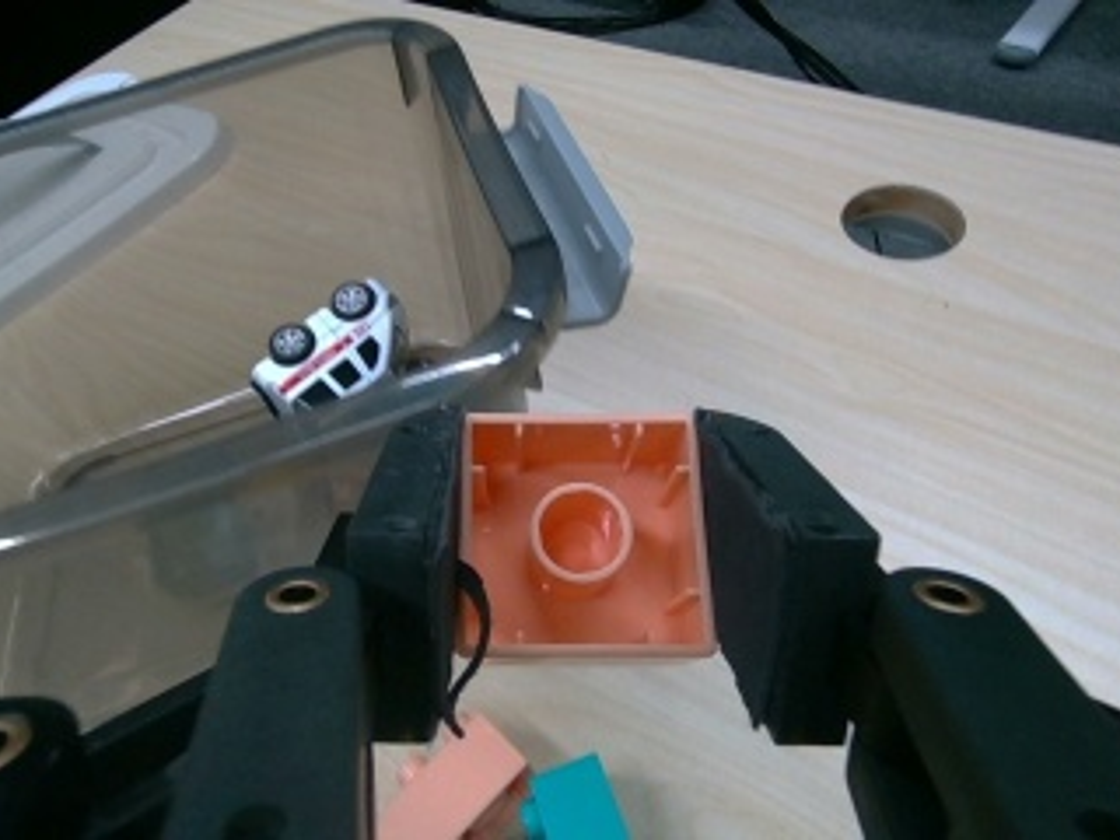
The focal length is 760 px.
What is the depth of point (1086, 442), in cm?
25.7
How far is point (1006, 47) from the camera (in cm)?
135.5
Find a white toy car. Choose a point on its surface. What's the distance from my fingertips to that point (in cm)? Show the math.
Where the fingertips would meet: at (573, 463), depth: about 11.2 cm
White toy car: at (330, 355), depth: about 27.6 cm
Ahead = object depth - fingertip depth = 27.6 - 11.2 = 16.4 cm
Right of the fingertips: about -7.5 cm
Down from the fingertips: about -3.0 cm
Straight-line distance = sqrt(ahead^2 + right^2 + down^2) = sqrt(16.4^2 + (-7.5)^2 + (-3.0)^2) = 18.3 cm
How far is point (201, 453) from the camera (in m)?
0.146
